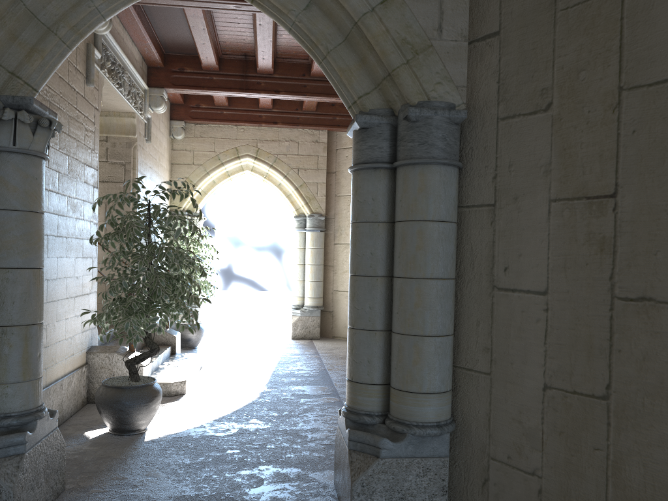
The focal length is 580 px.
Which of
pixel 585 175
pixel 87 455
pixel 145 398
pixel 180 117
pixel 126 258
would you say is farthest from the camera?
pixel 180 117

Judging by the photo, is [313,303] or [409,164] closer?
[409,164]

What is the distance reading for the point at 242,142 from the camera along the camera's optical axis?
7955 millimetres

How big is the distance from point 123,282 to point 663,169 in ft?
9.36

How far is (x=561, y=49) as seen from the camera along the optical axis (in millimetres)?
2068

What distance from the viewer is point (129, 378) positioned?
375cm

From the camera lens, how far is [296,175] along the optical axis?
805cm

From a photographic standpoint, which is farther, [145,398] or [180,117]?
[180,117]

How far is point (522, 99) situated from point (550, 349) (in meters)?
0.95

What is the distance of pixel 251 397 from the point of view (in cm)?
465

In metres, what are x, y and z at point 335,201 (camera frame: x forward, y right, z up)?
(8.27, 0.02, 1.09)

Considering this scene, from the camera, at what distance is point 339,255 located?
27.0 feet

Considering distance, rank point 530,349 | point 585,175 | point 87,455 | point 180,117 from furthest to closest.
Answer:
point 180,117 > point 87,455 > point 530,349 > point 585,175

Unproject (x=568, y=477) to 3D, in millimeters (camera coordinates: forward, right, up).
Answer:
(2039, 827, -707)

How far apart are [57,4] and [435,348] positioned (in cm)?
205

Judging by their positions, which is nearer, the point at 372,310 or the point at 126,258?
the point at 372,310

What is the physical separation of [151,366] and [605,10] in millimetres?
3971

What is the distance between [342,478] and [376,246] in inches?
41.3

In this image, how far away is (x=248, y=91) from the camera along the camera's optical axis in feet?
20.8

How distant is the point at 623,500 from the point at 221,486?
5.87ft

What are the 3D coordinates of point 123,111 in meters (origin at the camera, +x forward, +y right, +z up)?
(5.71, -2.08, 1.64)

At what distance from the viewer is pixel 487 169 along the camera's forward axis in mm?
2341

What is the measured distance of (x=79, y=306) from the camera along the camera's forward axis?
13.6 feet
